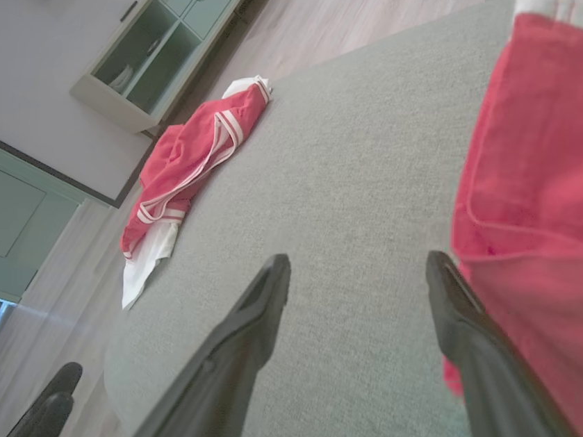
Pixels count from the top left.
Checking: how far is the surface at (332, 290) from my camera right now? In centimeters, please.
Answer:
22.2 centimeters
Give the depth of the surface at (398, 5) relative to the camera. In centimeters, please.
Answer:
117.0 centimeters
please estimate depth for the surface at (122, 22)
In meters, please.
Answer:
2.086 meters
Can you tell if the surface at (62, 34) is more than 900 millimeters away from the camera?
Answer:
yes
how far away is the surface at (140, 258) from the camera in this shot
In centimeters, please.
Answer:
48.3 centimeters
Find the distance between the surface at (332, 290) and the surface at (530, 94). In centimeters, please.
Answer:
16.1 centimeters
